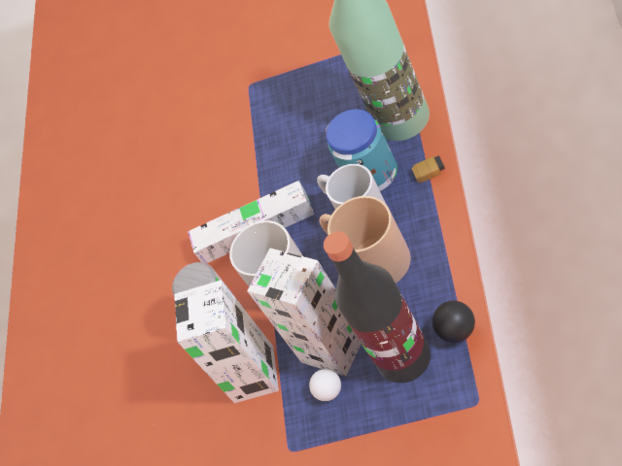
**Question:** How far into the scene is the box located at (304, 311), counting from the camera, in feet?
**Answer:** 4.6

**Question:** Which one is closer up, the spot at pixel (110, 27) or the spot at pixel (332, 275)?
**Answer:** spot at pixel (332, 275)

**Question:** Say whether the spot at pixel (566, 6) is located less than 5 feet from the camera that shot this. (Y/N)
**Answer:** N.

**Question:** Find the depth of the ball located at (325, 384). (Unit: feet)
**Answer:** 4.9

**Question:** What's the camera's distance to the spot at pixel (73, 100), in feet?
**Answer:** 6.6

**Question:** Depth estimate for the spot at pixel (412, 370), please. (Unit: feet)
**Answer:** 4.8

